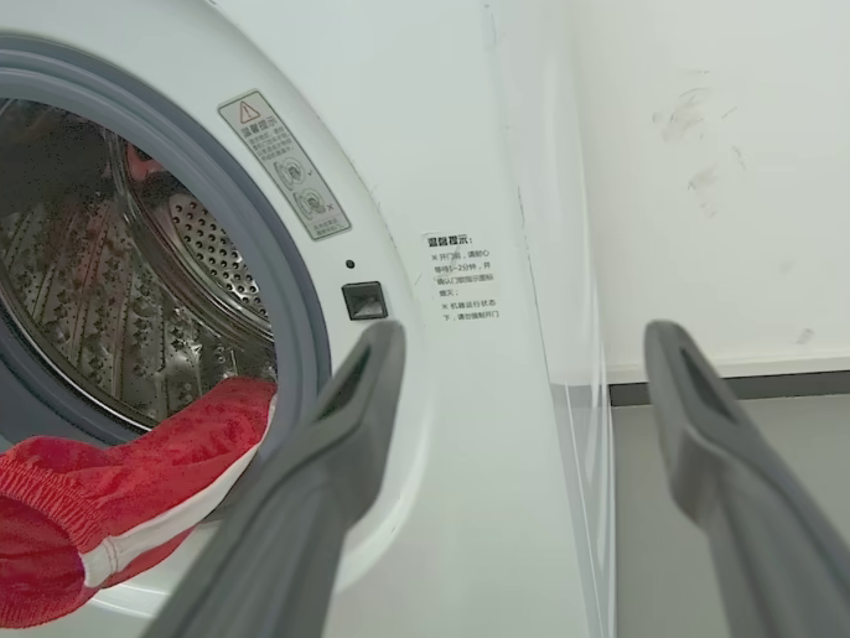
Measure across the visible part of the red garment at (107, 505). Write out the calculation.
Physical size ≈ 8.0 cm
Edge pixels: (71, 440), (144, 571)
Size in the image = √((144 − 71)² + (571 − 440)²) = 150 px
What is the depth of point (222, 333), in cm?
79.0
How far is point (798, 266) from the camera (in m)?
0.892
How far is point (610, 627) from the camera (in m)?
0.578
